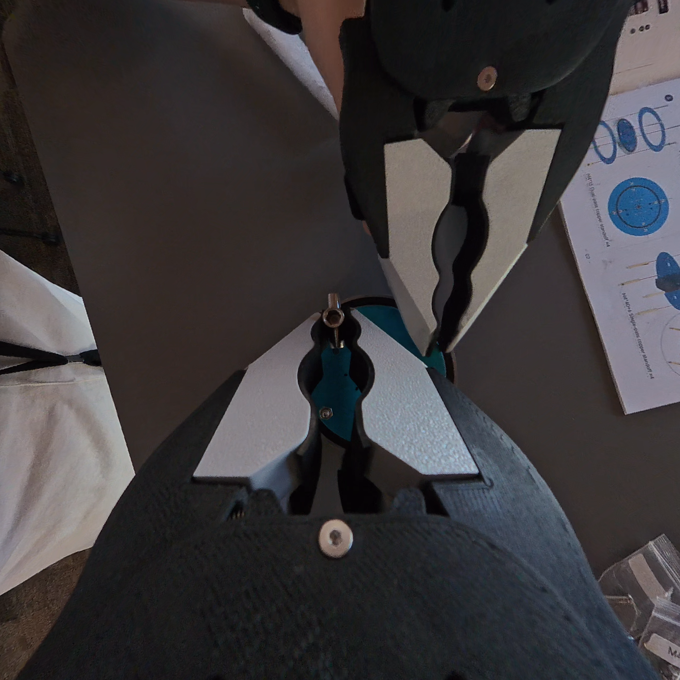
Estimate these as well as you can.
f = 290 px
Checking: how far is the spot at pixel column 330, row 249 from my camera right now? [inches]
8

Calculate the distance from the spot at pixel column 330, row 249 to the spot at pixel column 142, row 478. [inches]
7

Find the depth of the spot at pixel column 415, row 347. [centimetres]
17

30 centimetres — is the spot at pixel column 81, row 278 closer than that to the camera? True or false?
true

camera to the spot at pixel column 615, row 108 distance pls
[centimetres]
20

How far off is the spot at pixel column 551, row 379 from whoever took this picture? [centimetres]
19

